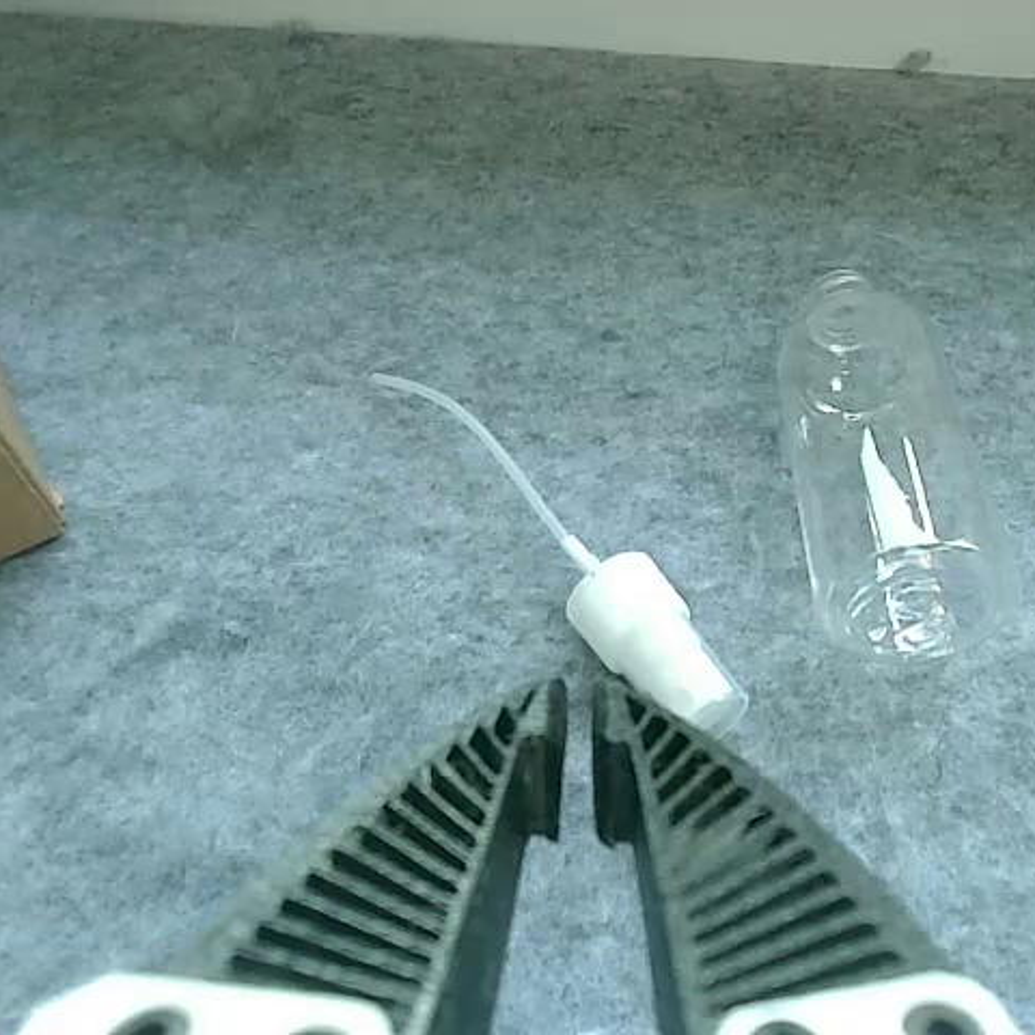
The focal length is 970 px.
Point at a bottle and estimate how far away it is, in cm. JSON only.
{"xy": [911, 572], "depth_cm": 23.3}
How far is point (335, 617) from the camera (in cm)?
22.9
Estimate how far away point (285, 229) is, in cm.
33.2
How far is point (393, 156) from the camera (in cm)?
36.2
